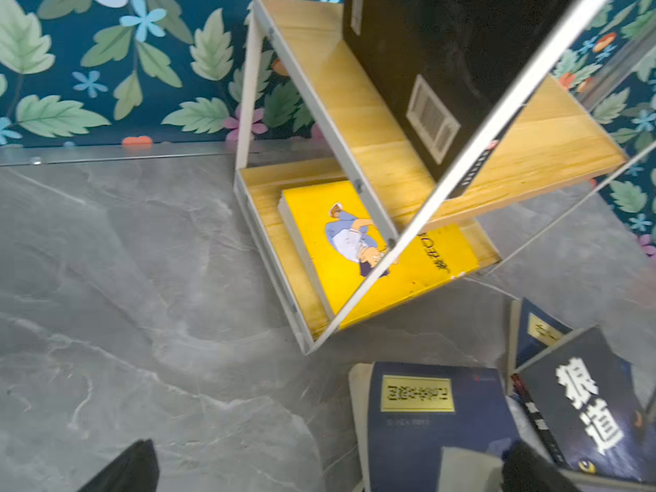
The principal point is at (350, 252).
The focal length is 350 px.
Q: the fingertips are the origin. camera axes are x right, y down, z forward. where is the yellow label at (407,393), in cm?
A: (7.3, 6.9, 24.7)
